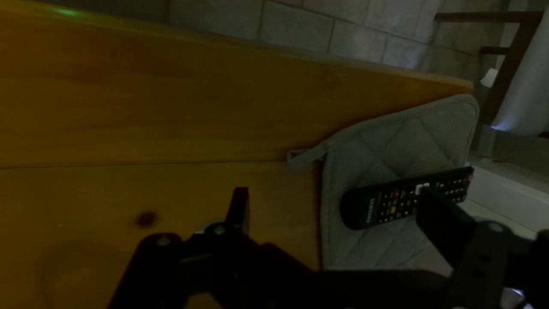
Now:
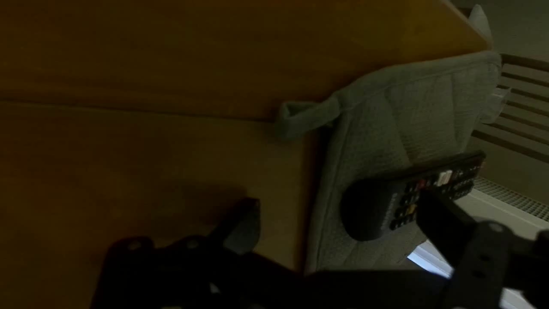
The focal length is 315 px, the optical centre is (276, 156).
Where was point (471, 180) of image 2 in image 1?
[459, 190]
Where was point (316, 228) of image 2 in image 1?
[324, 221]
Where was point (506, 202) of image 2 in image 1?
out of view
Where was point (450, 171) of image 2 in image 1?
[427, 184]
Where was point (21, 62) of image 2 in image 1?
[181, 150]
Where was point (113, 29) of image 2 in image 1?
[210, 133]
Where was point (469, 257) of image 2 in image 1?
on the gripper
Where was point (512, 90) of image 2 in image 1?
out of view
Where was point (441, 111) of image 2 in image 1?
[418, 141]
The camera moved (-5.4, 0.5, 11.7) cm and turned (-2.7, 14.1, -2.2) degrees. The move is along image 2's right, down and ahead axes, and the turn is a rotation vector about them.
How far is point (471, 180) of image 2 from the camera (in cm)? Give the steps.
Same point in image 1: (459, 190)
Lens distortion: small
Without the rotation = (459, 190) rotated by (2.7, -14.1, 2.2) degrees = (365, 177)
Disparity in x = 365 - 471 = -106 px
Pixels from centre = 365 - 276 = 89 px
Depth = (focal length * move right - pixels from centre * move ahead) / disparity = (315 * (-5.4) - 89 * 11.7) / (-106) = (-1701 - 1041.3) / (-106) = -2742.3 / (-106) = 25.9 cm
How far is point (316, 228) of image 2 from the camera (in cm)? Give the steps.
Same point in image 1: (324, 221)
Lens distortion: small
Without the rotation = (324, 221) rotated by (2.7, -14.1, 2.2) degrees = (244, 206)
Disparity in x = 244 - 316 = -72 px
Pixels from centre = 244 - 276 = -32 px
Depth = (focal length * move right - pixels from centre * move ahead) / disparity = (315 * (-5.4) - (-32) * 11.7) / (-72) = (-1701 - (-374.4)) / (-72) = -1326.6 / (-72) = 18.4 cm
